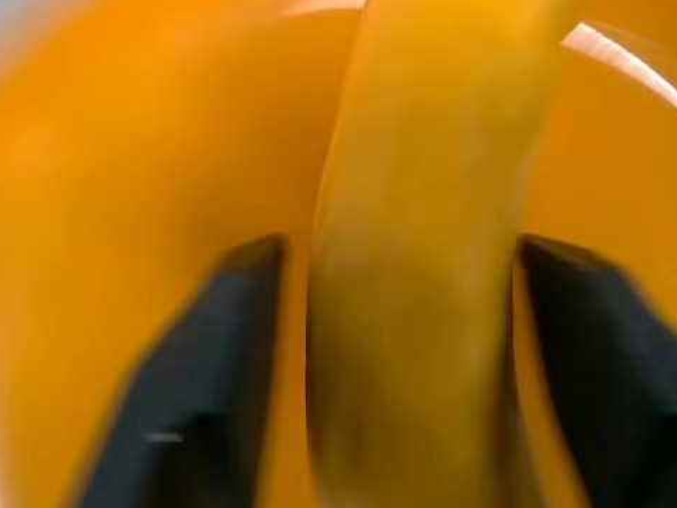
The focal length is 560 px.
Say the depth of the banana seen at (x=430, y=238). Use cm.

approximately 8.2 centimeters

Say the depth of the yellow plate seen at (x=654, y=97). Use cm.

approximately 13.3 centimeters

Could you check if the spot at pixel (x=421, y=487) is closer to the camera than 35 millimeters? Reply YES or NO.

NO

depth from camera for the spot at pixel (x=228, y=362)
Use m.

approximately 0.068 meters

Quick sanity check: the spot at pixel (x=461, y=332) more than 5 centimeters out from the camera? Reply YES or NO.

YES

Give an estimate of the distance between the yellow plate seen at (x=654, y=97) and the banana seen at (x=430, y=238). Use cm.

approximately 9.0 centimeters

